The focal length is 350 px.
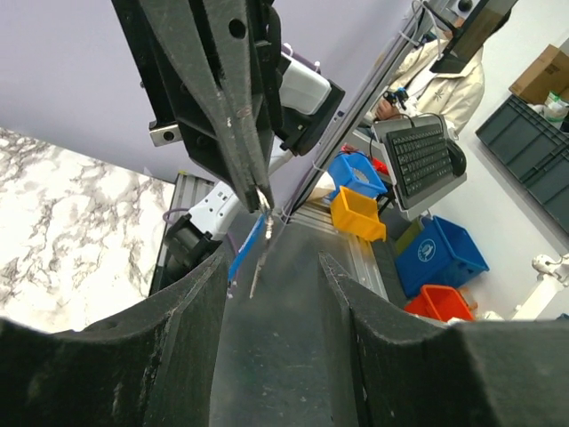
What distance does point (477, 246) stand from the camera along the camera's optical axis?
7.871 ft

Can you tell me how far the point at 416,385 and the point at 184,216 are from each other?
1.816ft

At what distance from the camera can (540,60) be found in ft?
7.452

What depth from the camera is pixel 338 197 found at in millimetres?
1072

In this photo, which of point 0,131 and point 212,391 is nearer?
point 212,391

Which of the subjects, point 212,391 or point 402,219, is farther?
point 402,219

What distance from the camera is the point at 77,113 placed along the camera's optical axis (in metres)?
0.741

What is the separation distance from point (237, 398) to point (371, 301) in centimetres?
55.4

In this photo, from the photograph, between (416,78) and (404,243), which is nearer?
(416,78)

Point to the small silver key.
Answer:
(260, 262)

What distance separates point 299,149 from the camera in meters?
0.558

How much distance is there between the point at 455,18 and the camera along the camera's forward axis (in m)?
0.619

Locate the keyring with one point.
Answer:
[265,203]

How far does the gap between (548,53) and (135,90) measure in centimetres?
263.7

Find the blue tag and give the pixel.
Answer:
[242,252]

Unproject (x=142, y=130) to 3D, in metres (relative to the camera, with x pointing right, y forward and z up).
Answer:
(-0.326, 0.783, 0.197)

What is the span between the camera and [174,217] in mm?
768

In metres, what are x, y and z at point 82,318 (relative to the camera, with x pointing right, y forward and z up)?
(-0.317, 0.533, -0.156)

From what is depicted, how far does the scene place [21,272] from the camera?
21.08 inches

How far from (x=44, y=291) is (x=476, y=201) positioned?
2.640 meters
